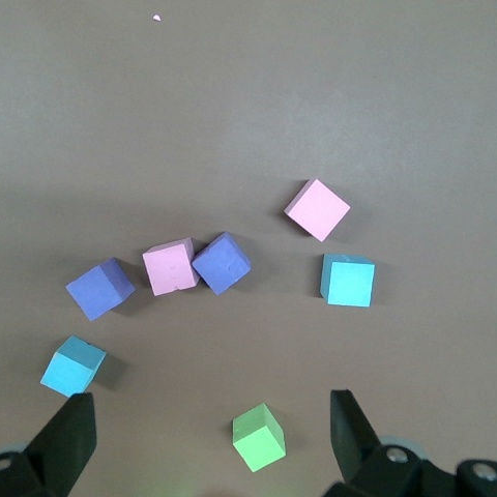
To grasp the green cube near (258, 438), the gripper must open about 81 mm.
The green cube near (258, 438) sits 600 mm from the camera.
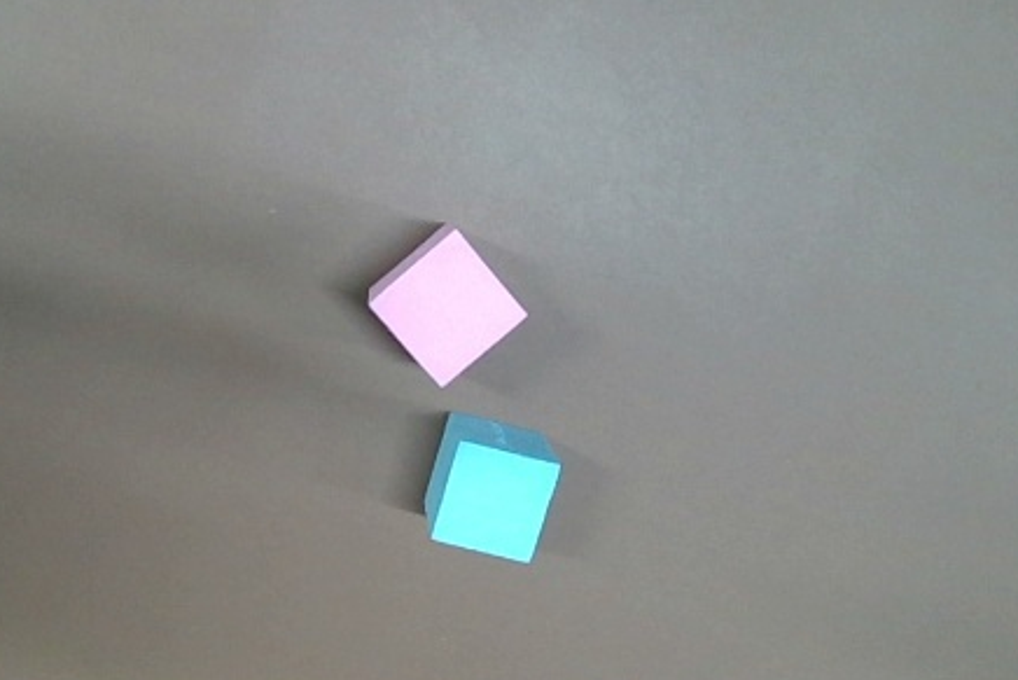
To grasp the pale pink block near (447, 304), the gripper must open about 60 mm.
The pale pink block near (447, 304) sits 468 mm from the camera.
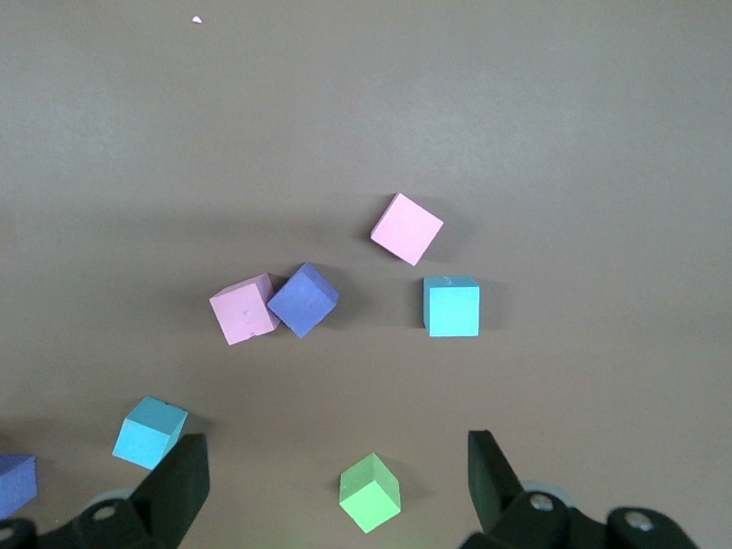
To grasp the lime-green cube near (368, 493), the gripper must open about 82 mm.
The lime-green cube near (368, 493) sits 576 mm from the camera.
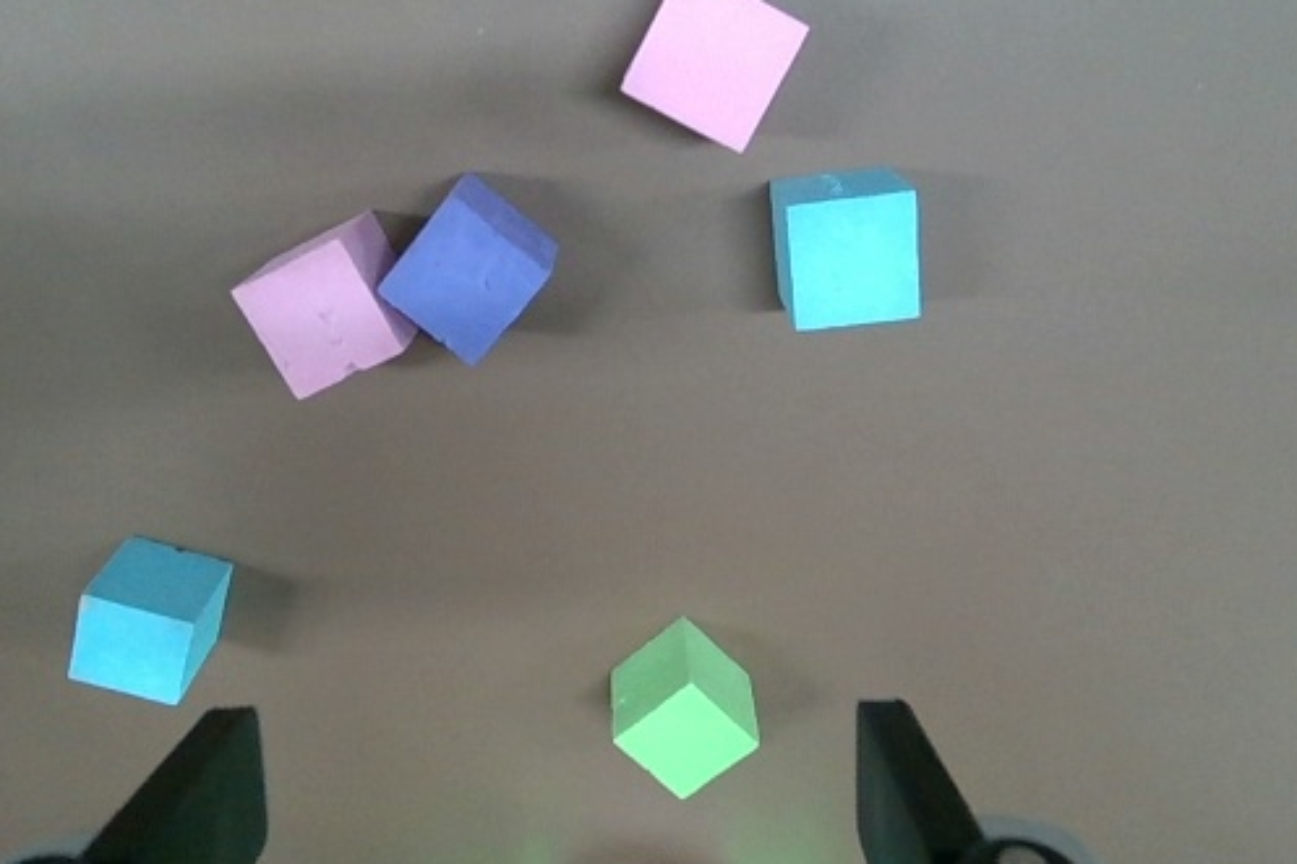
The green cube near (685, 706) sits 553 mm from the camera.
